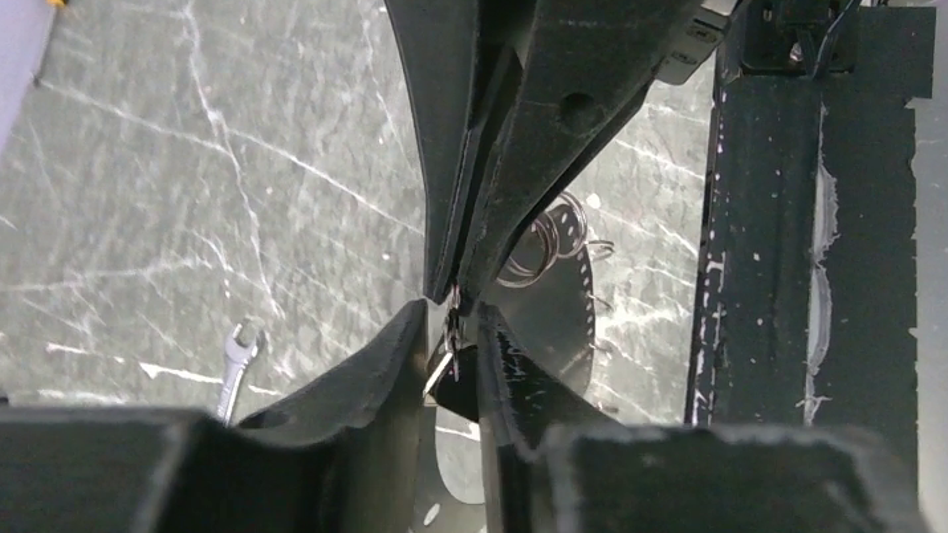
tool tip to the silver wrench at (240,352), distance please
35.7 cm
